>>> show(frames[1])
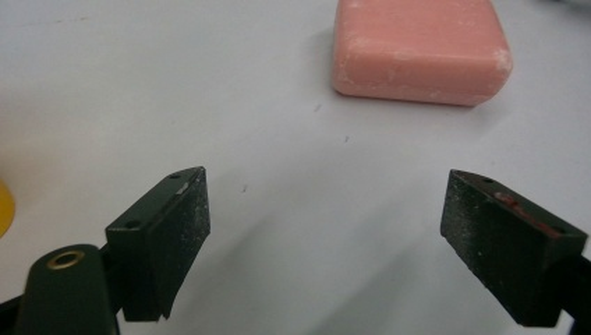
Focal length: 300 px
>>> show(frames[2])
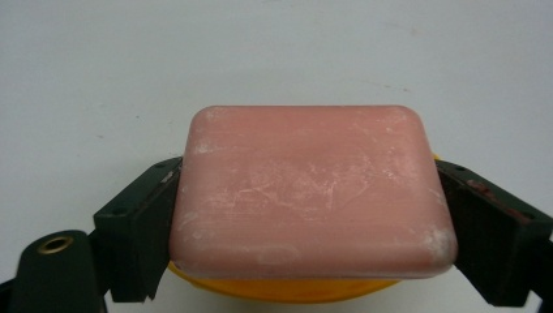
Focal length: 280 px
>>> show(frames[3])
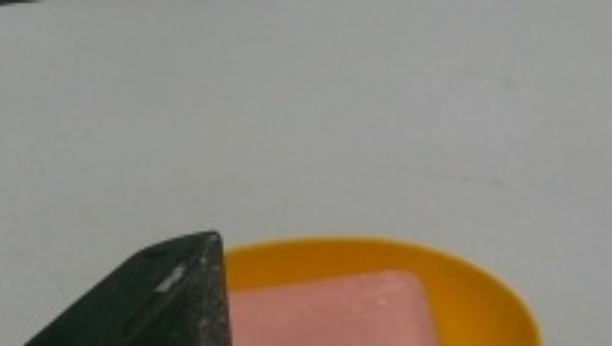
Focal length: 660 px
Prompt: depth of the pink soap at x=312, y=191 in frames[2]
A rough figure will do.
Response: 8 centimetres

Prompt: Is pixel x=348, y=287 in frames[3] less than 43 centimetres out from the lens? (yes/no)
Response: yes

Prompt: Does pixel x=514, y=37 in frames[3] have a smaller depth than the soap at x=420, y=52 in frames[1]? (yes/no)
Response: no

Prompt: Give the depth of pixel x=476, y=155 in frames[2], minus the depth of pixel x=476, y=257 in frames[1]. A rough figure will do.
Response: 11 centimetres

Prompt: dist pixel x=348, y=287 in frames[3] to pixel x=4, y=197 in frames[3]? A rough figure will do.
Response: 16 centimetres

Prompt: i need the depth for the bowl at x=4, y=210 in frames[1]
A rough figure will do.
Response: 11 centimetres

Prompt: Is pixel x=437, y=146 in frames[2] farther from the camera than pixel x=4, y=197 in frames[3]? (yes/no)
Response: no

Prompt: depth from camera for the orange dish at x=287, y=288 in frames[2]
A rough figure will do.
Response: 11 centimetres

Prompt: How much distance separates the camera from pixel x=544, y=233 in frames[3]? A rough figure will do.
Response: 25 centimetres

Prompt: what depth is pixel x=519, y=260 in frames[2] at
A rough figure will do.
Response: 6 centimetres

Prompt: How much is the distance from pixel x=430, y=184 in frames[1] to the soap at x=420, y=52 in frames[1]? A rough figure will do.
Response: 6 centimetres

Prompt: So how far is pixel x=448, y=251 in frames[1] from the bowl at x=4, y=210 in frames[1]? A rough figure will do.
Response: 17 centimetres

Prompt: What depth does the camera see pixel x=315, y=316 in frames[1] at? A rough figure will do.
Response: 10 centimetres

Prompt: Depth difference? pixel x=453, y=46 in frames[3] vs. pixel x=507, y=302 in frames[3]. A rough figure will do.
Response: 17 centimetres

